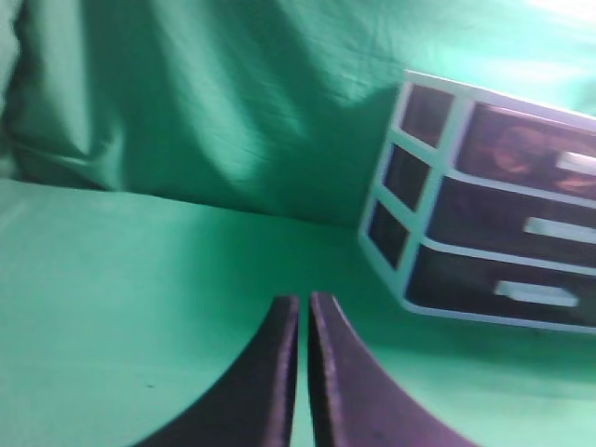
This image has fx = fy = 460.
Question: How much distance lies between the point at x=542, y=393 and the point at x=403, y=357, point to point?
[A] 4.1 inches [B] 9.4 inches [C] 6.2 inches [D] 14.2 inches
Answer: [C] 6.2 inches

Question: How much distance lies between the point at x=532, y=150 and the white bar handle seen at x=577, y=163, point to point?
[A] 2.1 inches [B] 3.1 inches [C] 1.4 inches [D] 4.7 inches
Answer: [A] 2.1 inches

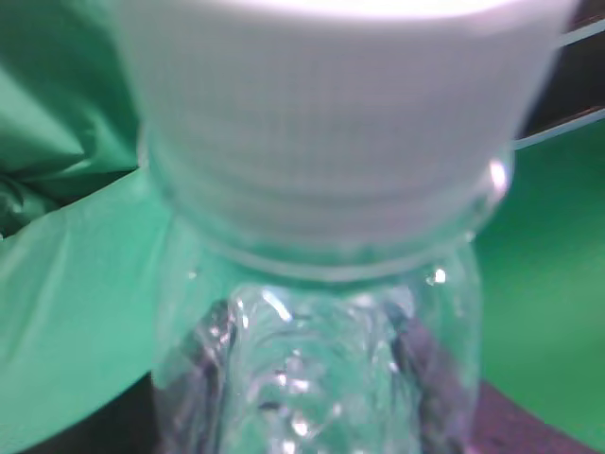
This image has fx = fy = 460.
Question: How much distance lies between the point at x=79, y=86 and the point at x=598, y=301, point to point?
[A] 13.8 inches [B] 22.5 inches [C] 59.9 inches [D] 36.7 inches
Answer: [B] 22.5 inches

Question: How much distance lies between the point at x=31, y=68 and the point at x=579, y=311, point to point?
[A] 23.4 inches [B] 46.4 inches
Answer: [A] 23.4 inches

